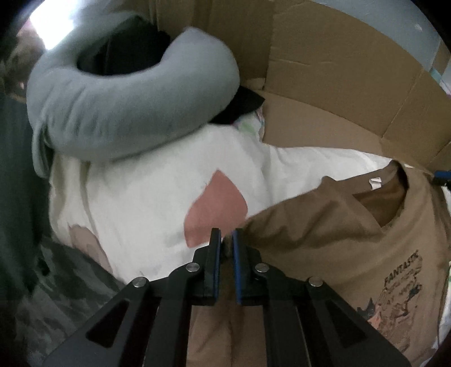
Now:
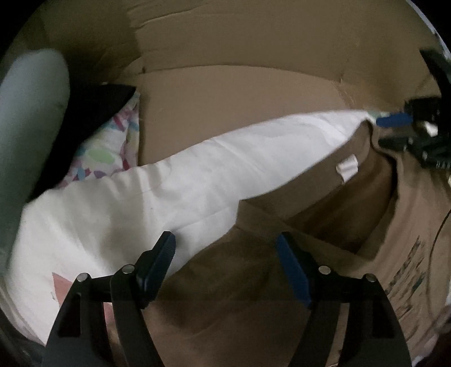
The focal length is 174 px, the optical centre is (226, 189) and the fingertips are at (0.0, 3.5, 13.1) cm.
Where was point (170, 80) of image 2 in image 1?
[281, 103]
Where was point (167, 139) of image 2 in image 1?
[280, 138]
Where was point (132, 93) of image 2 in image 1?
[263, 101]
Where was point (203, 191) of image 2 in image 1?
[305, 168]
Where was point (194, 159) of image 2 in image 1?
[301, 153]
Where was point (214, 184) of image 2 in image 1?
[311, 167]
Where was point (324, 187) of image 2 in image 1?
[362, 187]
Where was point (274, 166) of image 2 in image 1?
[340, 170]
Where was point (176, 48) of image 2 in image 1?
[290, 84]
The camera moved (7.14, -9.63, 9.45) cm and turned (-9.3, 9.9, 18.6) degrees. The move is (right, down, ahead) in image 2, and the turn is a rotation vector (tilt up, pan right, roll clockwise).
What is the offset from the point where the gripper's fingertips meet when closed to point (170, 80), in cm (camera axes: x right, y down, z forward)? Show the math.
In image 1: (281, 103)
Lens distortion: too large to triangulate
Depth by eye: about 20.2 cm
Right of the camera: about -8.0 cm
Down from the camera: about -15.5 cm
Offset = (right, down, depth) - fingertips = (-8.0, -15.5, 20.2) - (0.0, 3.5, 13.1) = (-8.0, -19.0, 7.1) cm
Between the fingers? no
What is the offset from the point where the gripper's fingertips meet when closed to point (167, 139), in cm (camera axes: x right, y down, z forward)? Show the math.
In image 1: (280, 138)
Lens distortion: too large to triangulate
Depth by eye: about 17.4 cm
Right of the camera: about -6.3 cm
Down from the camera: about -5.3 cm
Offset = (right, down, depth) - fingertips = (-6.3, -5.3, 17.4) - (0.0, 3.5, 13.1) = (-6.3, -8.8, 4.3) cm
Between the fingers? no
